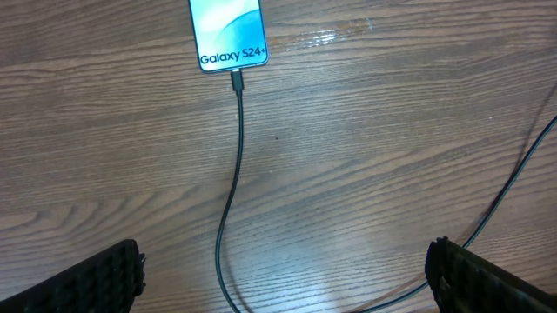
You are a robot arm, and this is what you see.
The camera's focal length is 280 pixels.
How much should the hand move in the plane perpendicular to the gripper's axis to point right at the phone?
5.4 cm to the left / 7.1 cm up
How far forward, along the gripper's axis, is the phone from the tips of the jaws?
26.0 cm
